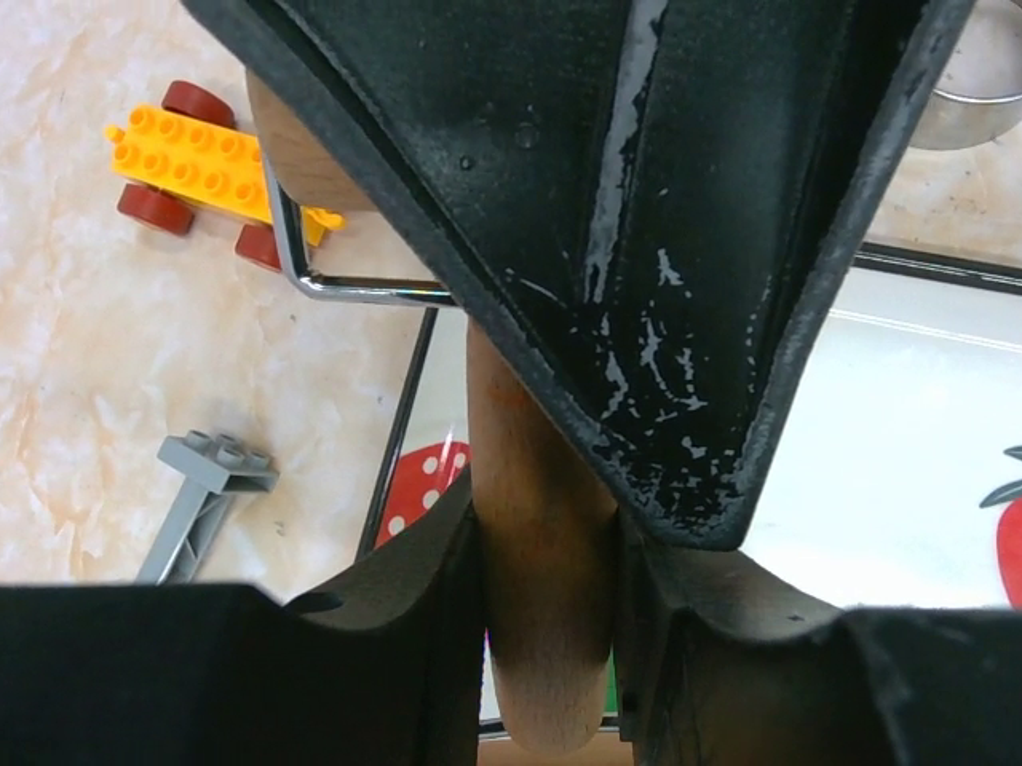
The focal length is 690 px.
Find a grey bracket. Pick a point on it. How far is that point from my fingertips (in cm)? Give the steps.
Where the fingertips would meet: at (560, 473), depth ≈ 14.9 cm
Grey bracket: at (227, 471), depth ≈ 25.2 cm
Forward = object depth − fingertip depth = 25.2 − 14.9 = 10.3 cm
Right of the fingertips ≈ -12.2 cm
Down from the fingertips ≈ 1.3 cm
Total distance = √(forward² + right² + down²) = √(10.3² + (-12.2)² + 1.3²) = 16.0 cm
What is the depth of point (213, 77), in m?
0.32
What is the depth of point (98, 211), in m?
0.32
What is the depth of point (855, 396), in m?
0.24
